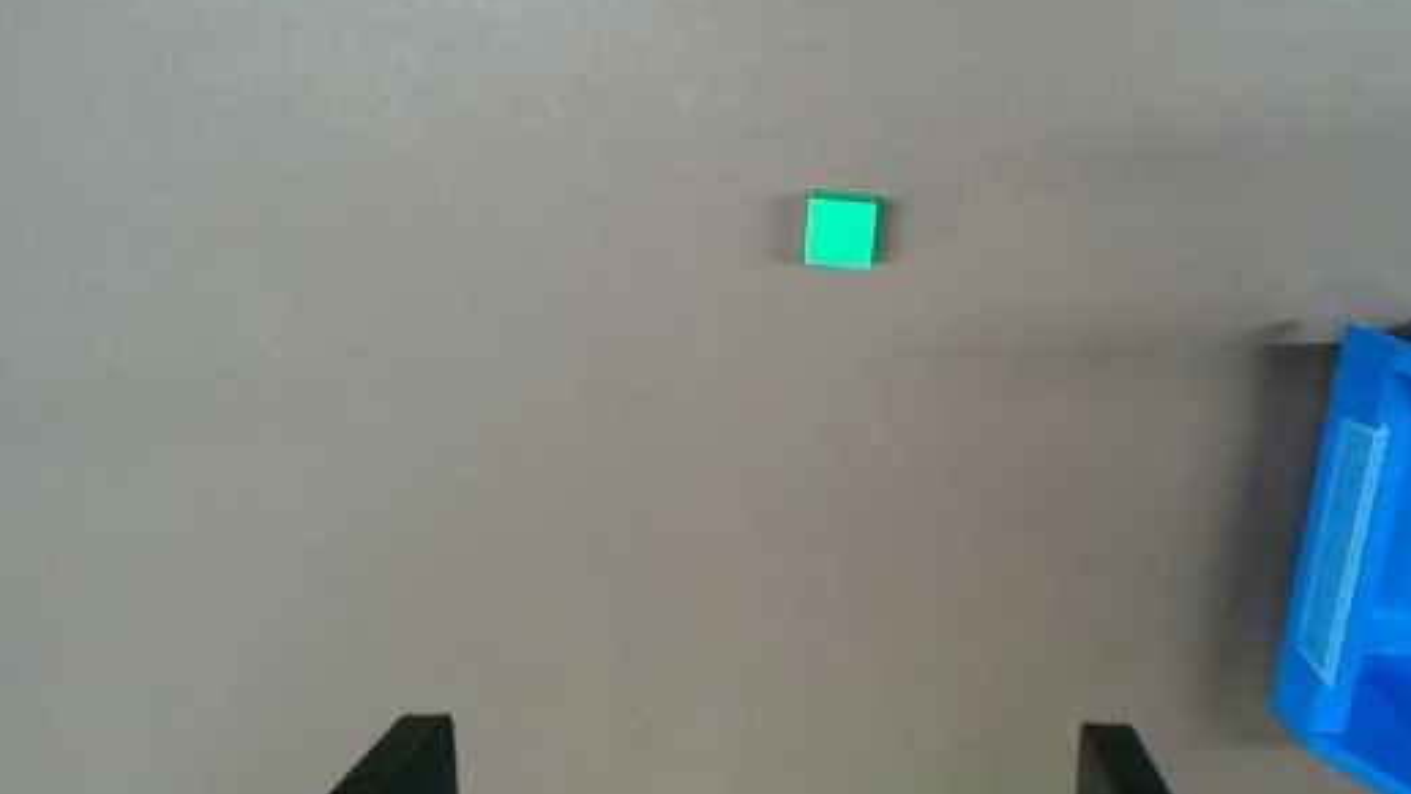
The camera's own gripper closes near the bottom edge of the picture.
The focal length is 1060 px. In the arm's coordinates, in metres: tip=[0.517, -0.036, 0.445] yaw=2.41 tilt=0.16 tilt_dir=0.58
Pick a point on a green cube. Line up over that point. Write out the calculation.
Green cube: pixel (841, 216)
Going straight down, the gripper lands at: (848, 312)
Gap right in the picture ≈ -0.003 m
Gap up in the picture ≈ 0.055 m
Picture right, in the arm's axes = (cos(yaw), sin(yaw)) = (cos(2.41), sin(2.41)) = (-0.744, 0.668)
Picture up, in the arm's axes = (-sin(yaw), cos(yaw)) = (-0.668, -0.744)
Move = gap right × picture right + gap up × picture up = -0.003 × (-0.744, 0.668) + 0.055 × (-0.668, -0.744) = (-0.035, -0.043) m
Goal = tip + move = (0.517, -0.036) + (-0.035, -0.043) = (0.482, -0.079) m
Distance to move = √((-0.035)² + (-0.043)²) = 0.055 m
Lined up to begin with (within 0.02 m)? 0.055 ≥ 0.02, so no
